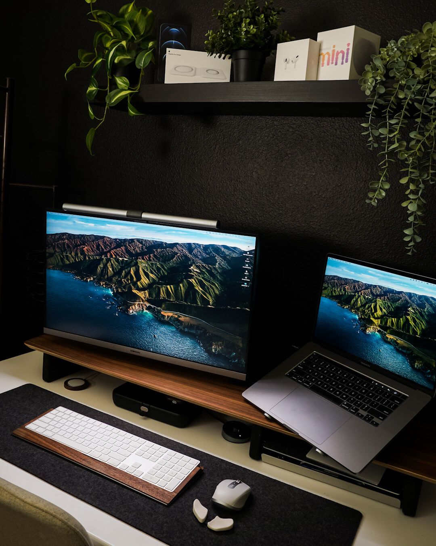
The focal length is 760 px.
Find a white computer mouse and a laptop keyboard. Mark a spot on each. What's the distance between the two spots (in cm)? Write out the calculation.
White computer mouse: pixel (231, 494), depth ≈ 163.3 cm
Laptop keyboard: pixel (347, 388), depth ≈ 179.6 cm
Difference in the image plane ≈ 34.0 cm
Depth difference = 179.6 - 163.3 = 16.3 cm
Distance = √(difference in the image plane² + depth difference²) = √(34.0² + 16.3²) = 37.7 cm
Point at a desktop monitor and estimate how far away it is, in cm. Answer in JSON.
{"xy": [152, 289], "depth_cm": 200.5}
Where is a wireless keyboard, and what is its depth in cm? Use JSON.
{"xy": [113, 451], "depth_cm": 178.8}
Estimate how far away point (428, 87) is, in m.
1.597
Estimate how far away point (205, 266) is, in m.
1.933
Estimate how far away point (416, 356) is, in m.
1.759
